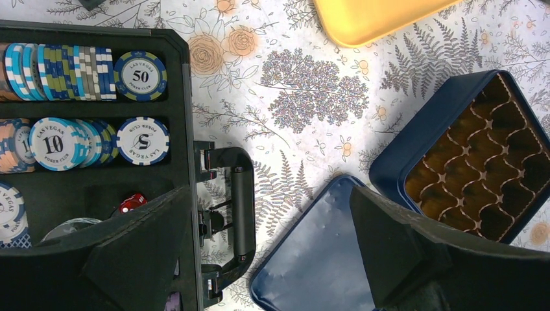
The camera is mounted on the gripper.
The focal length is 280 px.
[request] Suppose the picture is rotated 270 degrees counterclockwise. Is the blue tin at [392, 170] then in the top or bottom half?
[reply] Bottom.
[request] Turning the camera which way, right or left, would fail to move the open chip case at [185, 97] toward the centre of the frame?
[reply] Right.
